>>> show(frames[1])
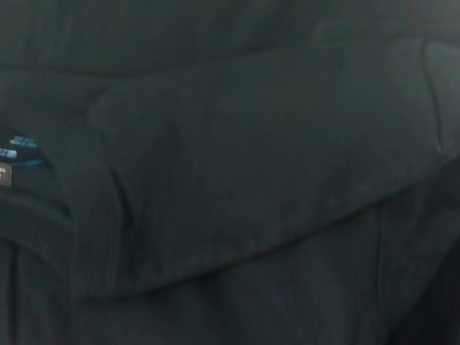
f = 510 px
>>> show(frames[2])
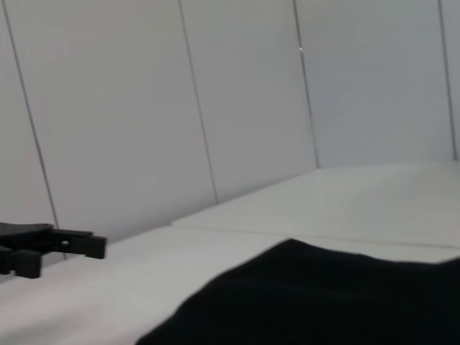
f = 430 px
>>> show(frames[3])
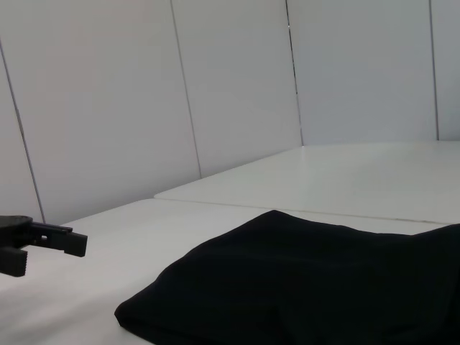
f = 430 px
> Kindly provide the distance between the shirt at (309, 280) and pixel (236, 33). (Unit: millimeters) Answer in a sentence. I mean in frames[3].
distance from the shirt at (309, 280) to pixel (236, 33) is roughly 884 mm
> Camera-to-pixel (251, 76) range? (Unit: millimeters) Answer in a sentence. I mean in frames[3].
Pixel (251, 76) lies at roughly 1205 mm from the camera.
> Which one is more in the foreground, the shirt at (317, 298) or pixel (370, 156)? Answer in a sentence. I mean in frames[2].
The nearer to the camera, of the shirt at (317, 298) and pixel (370, 156), is the shirt at (317, 298).
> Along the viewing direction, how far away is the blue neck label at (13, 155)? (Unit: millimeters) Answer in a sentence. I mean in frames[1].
The blue neck label at (13, 155) sits 314 mm from the camera.
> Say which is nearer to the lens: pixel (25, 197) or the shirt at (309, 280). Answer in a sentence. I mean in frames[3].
Checking pixel (25, 197) against the shirt at (309, 280), the one with less depth is the shirt at (309, 280).
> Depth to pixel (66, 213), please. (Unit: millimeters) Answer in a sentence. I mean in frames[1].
The depth of pixel (66, 213) is 284 mm.
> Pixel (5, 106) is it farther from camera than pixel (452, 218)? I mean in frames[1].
Yes.
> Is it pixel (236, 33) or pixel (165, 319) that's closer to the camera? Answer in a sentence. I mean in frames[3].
Of pixel (236, 33) and pixel (165, 319), nearest the camera position is pixel (165, 319).
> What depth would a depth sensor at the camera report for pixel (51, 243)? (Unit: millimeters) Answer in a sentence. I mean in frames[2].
The range from the camera to pixel (51, 243) is 482 mm.
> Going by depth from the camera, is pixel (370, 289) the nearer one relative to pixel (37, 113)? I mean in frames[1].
Yes.
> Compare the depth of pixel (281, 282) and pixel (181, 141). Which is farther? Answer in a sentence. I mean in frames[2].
Of pixel (281, 282) and pixel (181, 141), the camera is farther from pixel (181, 141).
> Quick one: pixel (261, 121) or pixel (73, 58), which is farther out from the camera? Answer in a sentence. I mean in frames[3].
Of the two, pixel (73, 58) and pixel (261, 121), the farther is pixel (261, 121).
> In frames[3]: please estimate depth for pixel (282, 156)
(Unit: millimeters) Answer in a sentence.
The image puts pixel (282, 156) at a depth of 1229 mm.
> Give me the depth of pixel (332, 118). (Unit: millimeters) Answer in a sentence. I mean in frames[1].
Looking through the camera, pixel (332, 118) is about 244 mm away.
